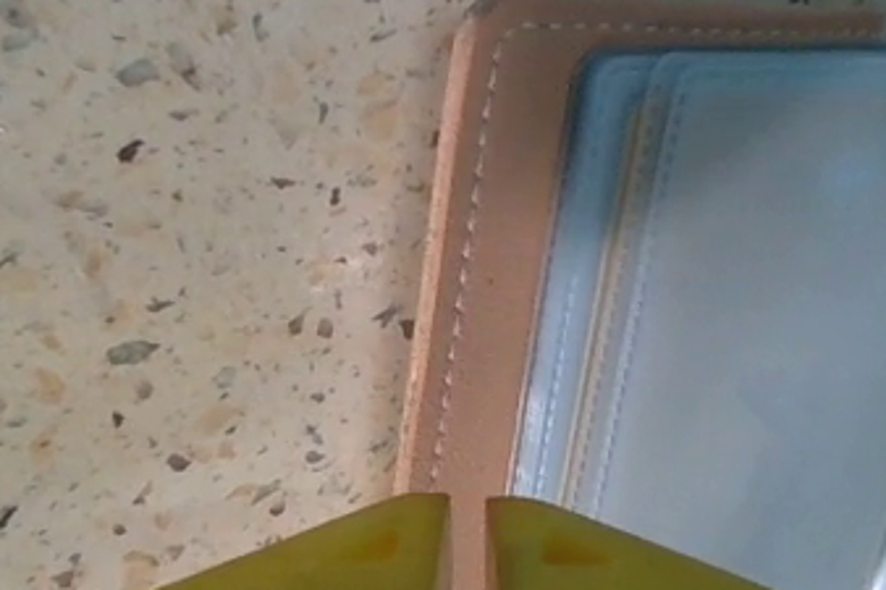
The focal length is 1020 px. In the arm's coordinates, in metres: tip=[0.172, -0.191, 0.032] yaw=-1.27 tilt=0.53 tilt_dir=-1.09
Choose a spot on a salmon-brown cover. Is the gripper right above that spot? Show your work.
Salmon-brown cover: pixel (481, 258)
Spot straight below the gripper: (361, 420)
Error right in the picture: about 0.012 m
Error up in the picture: about 0.019 m
Picture right, in the arm's axes = (cos(yaw), sin(yaw)) = (cos(-1.27), sin(-1.27)) = (0.296, -0.955)
Picture up, in the arm's axes = (-sin(yaw), cos(yaw)) = (0.955, 0.296)
Move = error right * picture right + error up * picture up = 0.012 * (0.296, -0.955) + 0.019 * (0.955, 0.296) = (0.022, -0.006) m
Goal = tip + move = (0.172, -0.191) + (0.022, -0.006) = (0.194, -0.197) m
Length of the move = sqrt(0.022^2 + (-0.006)^2) = 0.023 m
Lined up (within 0.02 m)? 0.023 >= 0.02, so no
